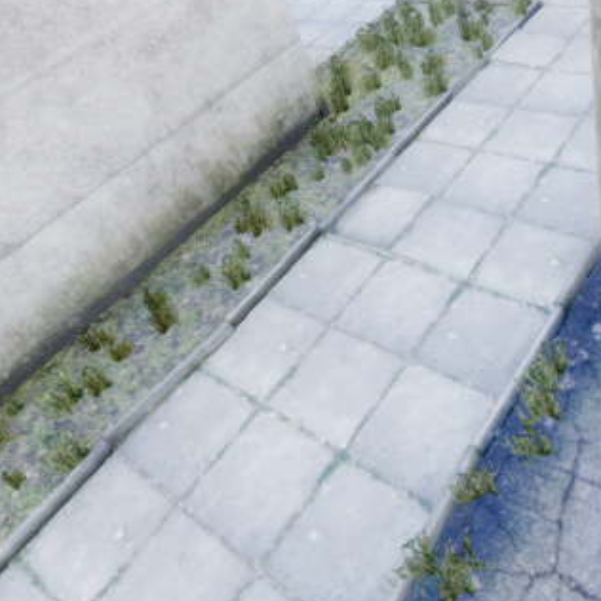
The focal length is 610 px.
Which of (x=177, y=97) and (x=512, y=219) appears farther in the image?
(x=177, y=97)

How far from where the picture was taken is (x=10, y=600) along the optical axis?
5769mm

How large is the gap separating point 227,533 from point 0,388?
11.1 ft

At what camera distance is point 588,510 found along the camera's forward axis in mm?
4228

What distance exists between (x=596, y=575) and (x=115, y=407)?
465 cm

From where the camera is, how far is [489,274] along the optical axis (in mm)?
5911

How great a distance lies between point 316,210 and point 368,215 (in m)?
0.78

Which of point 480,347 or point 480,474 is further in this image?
point 480,347

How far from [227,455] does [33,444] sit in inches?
85.5

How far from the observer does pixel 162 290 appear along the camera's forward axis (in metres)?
7.47

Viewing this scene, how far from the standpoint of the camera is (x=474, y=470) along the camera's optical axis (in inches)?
187

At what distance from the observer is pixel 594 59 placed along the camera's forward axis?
3374 mm

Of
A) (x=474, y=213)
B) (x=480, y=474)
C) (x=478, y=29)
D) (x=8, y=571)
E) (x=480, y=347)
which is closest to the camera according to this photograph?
(x=480, y=474)

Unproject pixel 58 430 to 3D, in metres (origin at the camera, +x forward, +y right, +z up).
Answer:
(6.84, -2.26, -1.18)

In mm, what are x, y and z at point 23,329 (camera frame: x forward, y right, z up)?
(7308, -2821, -220)

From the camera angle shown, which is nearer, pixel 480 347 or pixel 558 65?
pixel 480 347

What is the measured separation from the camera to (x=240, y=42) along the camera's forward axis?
7.74 m

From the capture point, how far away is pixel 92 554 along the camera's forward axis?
5.73 m

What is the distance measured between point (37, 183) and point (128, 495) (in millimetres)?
3235

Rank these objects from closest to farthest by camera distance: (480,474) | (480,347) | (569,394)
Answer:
1. (480,474)
2. (569,394)
3. (480,347)

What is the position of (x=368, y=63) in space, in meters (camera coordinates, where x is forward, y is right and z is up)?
(9.91, 1.15, 4.06)

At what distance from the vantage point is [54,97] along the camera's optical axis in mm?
6590

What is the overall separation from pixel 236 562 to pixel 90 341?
3187 mm
